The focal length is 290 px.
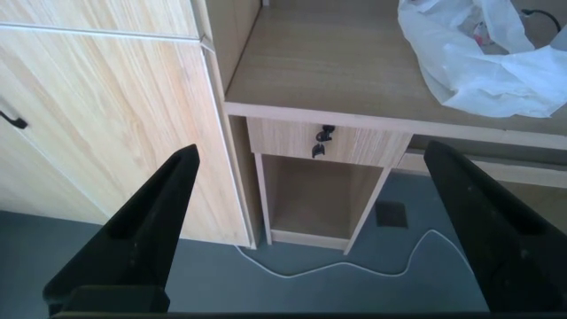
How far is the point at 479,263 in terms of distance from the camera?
95 millimetres

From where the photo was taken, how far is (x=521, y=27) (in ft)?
1.638

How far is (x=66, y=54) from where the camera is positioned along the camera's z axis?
0.408 metres

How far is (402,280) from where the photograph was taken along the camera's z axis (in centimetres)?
94.4

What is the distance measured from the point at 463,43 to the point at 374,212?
77.4 centimetres

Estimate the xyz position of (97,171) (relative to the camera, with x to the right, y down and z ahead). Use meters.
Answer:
(-0.414, 0.019, 0.645)

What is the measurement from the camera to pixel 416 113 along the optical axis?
1.477 ft

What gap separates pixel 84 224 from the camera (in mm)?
1002

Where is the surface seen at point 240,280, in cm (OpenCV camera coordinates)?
(-14.1, 37.0, 92.7)

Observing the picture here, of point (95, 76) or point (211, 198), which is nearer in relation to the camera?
point (95, 76)

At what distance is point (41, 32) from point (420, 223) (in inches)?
44.12

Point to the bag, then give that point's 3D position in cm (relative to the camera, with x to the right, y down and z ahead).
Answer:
[478,53], at (25.5, -14.4, 38.9)

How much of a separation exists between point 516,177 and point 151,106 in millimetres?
657

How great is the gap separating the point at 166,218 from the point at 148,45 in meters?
0.356

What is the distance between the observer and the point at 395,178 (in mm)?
1186

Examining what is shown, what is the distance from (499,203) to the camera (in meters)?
0.093

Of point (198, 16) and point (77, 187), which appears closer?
point (198, 16)

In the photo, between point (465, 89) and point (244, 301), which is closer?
point (465, 89)
